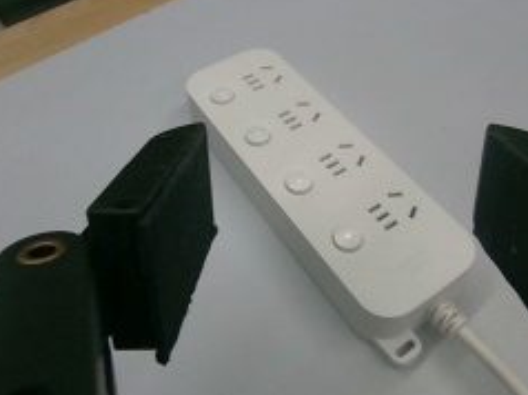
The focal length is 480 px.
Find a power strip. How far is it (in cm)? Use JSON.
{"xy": [376, 240], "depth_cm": 23.5}
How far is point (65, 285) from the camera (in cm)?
6.6
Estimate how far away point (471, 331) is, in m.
0.218
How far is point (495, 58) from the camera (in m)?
0.369
